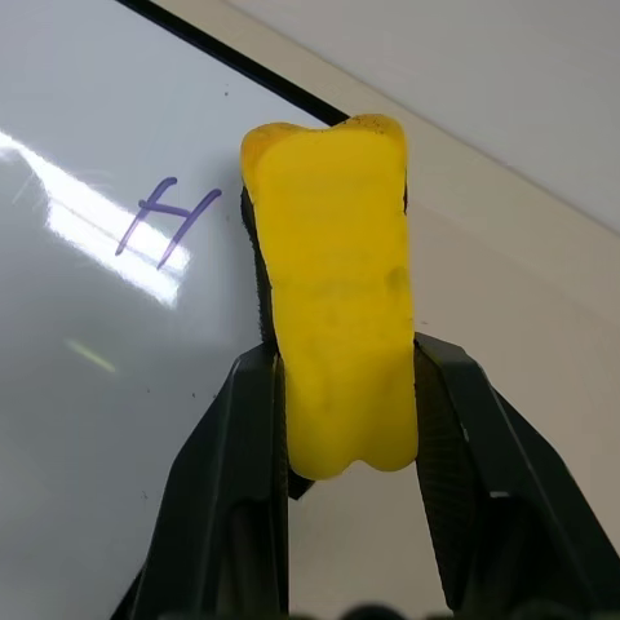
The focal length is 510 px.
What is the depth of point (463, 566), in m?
0.071
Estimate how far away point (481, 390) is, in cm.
7.6
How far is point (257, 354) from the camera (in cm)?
9.6
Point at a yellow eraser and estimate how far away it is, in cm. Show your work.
Position in the image: (324, 187)
Endpoints: (321, 131), (354, 460)
Span in the image = sqrt((354 - 321)^2 + (460 - 131)^2) = 331 px
Actual span ≈ 6.2 cm
Distance from the camera = focal length * actual span / span in the image = 510 * 6.2 / 331 = 9.6 cm
